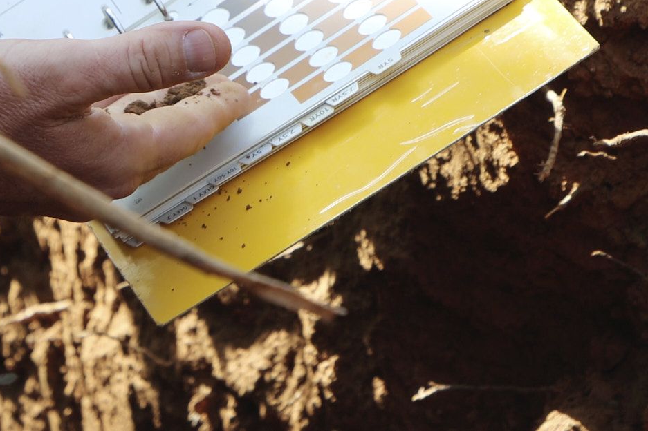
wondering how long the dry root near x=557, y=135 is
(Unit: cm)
4.5
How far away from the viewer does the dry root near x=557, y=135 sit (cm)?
58.2
